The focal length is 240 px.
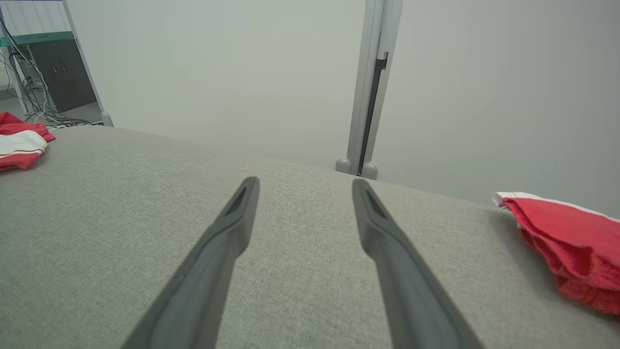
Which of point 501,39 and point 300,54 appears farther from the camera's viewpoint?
point 300,54

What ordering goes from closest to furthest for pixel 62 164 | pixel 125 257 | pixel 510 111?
pixel 125 257, pixel 62 164, pixel 510 111

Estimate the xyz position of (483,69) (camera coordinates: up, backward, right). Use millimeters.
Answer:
(187, -425, 324)

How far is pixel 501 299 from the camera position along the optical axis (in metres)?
0.170

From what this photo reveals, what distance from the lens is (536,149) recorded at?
1.478 feet

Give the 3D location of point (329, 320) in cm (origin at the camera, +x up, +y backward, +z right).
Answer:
(-9.9, -15.4, 1.4)

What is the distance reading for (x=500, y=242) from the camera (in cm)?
22.5

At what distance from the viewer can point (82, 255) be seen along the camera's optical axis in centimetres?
18.7

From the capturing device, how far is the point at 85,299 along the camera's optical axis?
0.157 m

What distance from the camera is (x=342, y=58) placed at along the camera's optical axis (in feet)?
1.661

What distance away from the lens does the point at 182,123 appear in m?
0.778

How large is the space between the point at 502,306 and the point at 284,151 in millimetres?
574

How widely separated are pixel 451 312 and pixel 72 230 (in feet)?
0.975

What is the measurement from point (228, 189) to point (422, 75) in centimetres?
42.9

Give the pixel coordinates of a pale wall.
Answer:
[218,73]

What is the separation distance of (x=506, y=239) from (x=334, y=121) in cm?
42.0

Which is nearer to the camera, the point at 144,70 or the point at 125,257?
the point at 125,257

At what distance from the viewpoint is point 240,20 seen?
54.6 centimetres
